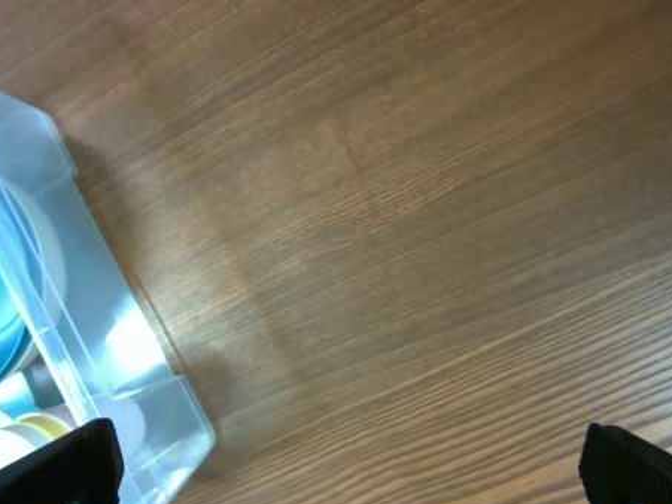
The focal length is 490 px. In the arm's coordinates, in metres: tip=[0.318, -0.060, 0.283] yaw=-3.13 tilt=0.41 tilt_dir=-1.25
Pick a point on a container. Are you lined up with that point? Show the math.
Container: pixel (102, 372)
Spot straight below the gripper: (414, 296)
Error right in the image: about -0.210 m
Error up in the image: about -0.048 m
Image right, in the arm's axes = (cos(yaw), sin(yaw)) = (cos(-3.13), sin(-3.13)) = (-1.000, -0.012)
Image up, in the arm's axes = (-sin(yaw), cos(yaw)) = (0.012, -1.000)
Move = error right * image right + error up * image up = -0.210 * (-1.000, -0.012) + (-0.048) * (0.012, -1.000) = (0.209, 0.051) m
Target = tip + move = (0.318, -0.060) + (0.209, 0.051) = (0.527, -0.009) m
Length of the move = sqrt(0.209^2 + 0.051^2) = 0.215 m
Lined up (within 0.02 m)? 0.215 >= 0.02, so no
